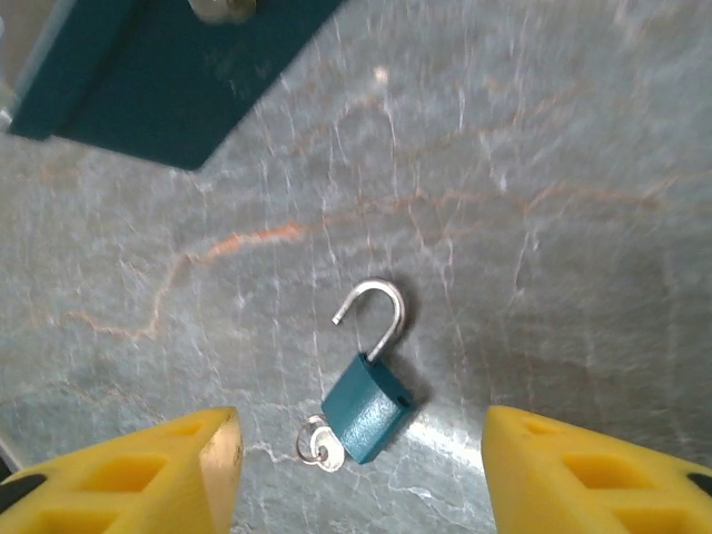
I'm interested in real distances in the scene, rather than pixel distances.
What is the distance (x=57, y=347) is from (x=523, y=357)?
10.99 inches

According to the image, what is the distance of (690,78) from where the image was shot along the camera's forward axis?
10.0 cm

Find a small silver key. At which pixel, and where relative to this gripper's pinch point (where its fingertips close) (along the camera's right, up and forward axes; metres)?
(327, 448), offset (-0.012, -0.029, 0.056)

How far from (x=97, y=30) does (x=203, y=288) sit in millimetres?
104

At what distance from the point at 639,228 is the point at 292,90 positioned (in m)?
0.129

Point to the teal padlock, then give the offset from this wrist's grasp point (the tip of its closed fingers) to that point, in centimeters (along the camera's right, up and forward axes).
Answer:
[367, 412], offset (0.2, -1.0, 3.7)

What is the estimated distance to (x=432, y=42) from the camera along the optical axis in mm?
137

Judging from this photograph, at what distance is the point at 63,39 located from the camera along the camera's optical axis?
0.403 ft

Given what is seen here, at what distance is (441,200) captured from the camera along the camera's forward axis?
0.436 feet

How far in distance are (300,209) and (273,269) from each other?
0.026 meters

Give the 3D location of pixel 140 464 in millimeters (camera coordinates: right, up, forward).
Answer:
(-37, -34, 72)

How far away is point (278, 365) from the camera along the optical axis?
0.544ft

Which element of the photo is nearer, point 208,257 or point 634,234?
point 634,234

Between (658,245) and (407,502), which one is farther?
(407,502)

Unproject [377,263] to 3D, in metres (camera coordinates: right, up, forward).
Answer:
(0.006, 0.000, 0.144)

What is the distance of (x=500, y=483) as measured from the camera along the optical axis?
0.084m

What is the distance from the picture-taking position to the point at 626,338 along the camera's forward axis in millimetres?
104

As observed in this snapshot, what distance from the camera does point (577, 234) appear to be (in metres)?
0.111

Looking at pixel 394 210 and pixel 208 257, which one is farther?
pixel 208 257
